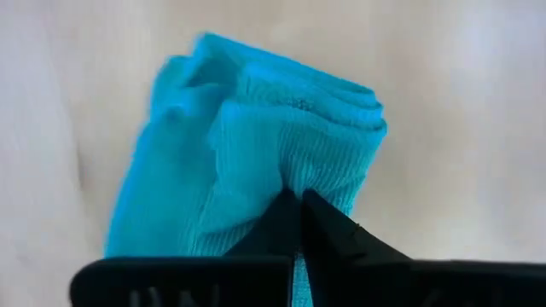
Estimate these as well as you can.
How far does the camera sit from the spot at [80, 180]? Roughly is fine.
125 millimeters.
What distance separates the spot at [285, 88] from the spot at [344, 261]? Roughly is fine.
67 millimeters.
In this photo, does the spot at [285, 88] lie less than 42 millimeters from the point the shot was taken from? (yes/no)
No.
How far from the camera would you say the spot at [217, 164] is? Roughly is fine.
107 millimeters.
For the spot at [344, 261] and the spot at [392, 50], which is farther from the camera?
The spot at [392, 50].
